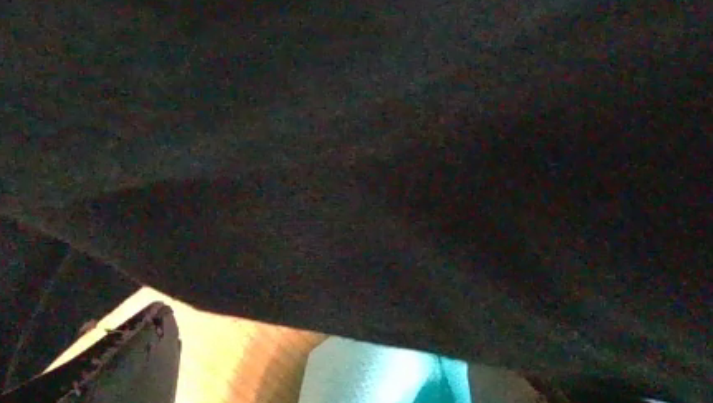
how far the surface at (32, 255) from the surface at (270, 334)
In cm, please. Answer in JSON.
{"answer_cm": 6.6}
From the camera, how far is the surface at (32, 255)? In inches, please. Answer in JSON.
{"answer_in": 5.3}
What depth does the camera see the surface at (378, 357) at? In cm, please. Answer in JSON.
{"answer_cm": 17.8}
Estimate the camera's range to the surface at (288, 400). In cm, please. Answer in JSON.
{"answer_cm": 18.4}
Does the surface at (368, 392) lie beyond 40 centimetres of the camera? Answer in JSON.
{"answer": false}
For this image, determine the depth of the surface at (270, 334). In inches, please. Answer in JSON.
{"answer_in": 7.1}
